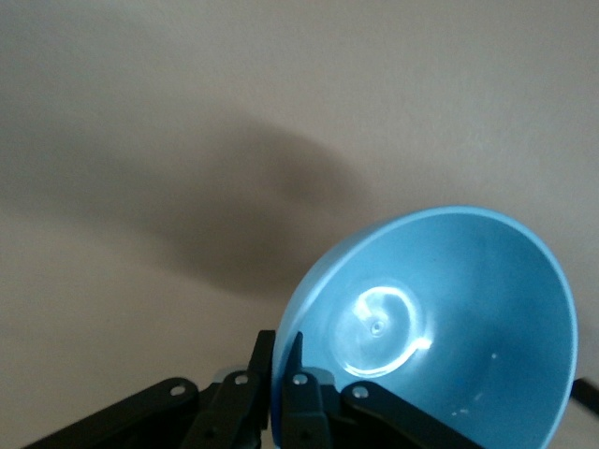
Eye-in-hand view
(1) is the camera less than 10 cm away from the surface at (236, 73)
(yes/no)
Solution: No
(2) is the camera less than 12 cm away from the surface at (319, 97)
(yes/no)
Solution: No
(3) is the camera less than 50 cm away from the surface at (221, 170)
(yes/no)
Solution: Yes
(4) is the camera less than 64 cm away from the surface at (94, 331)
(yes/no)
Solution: Yes
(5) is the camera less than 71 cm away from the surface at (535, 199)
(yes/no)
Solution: Yes
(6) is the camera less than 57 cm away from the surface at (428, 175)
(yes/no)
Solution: Yes
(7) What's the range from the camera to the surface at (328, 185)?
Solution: About 27 cm
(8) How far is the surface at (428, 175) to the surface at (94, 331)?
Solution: About 30 cm
